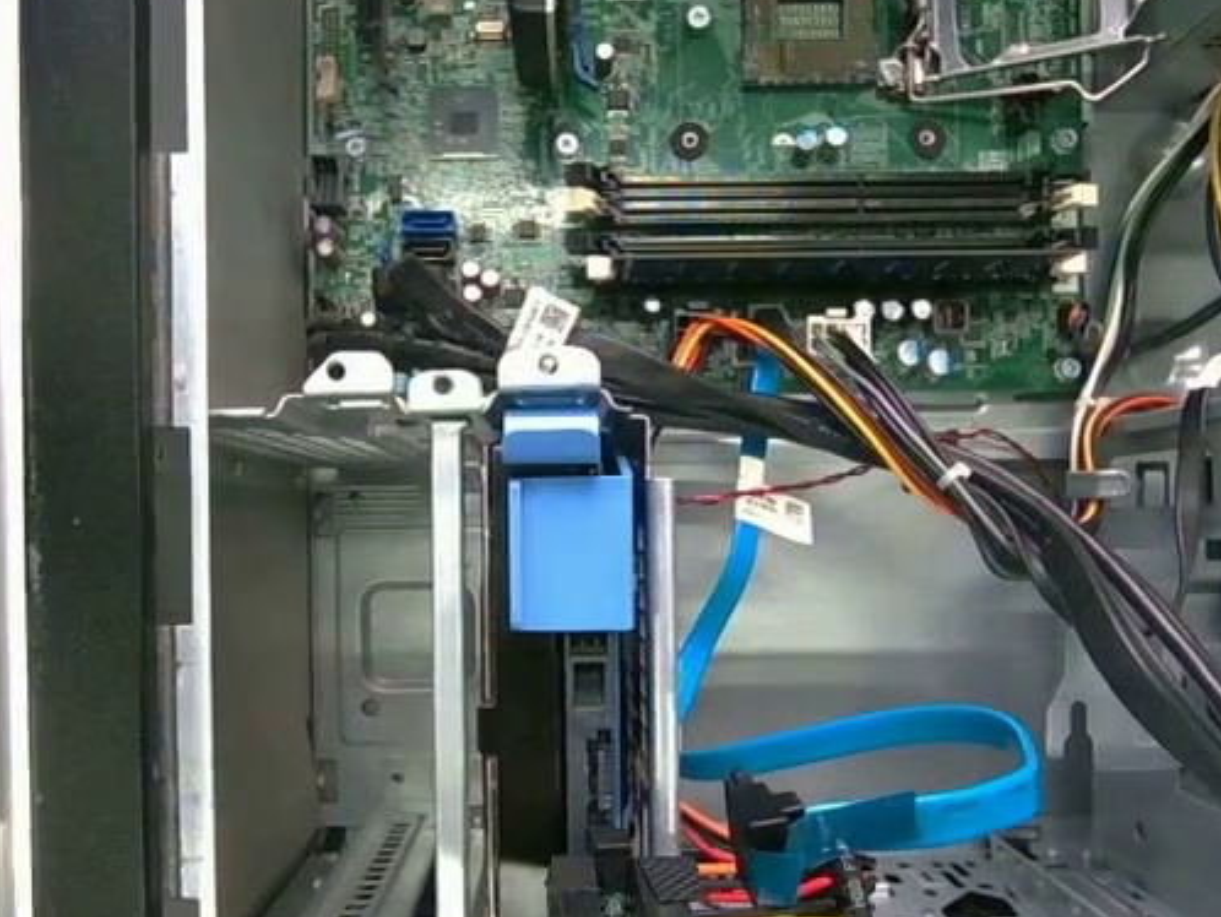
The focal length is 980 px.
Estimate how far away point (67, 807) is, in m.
0.150
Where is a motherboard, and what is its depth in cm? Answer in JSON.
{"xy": [650, 123], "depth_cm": 30.5}
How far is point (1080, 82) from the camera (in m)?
0.295
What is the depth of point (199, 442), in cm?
15.6
